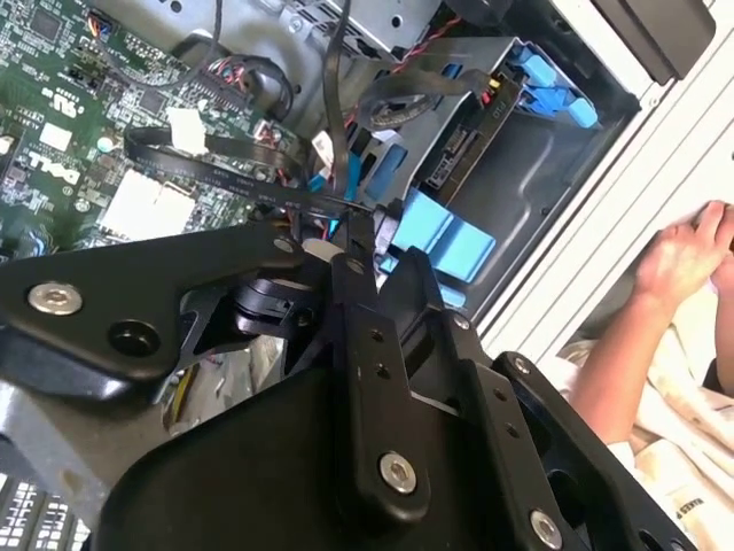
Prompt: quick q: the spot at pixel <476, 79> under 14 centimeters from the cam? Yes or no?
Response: No.

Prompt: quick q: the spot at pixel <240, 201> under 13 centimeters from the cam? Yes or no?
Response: No.

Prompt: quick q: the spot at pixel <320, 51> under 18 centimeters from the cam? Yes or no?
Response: No.

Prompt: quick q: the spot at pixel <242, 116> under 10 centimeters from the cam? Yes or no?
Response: No.

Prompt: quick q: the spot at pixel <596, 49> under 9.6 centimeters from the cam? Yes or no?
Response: No.

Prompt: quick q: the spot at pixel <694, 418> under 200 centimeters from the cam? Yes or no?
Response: Yes.

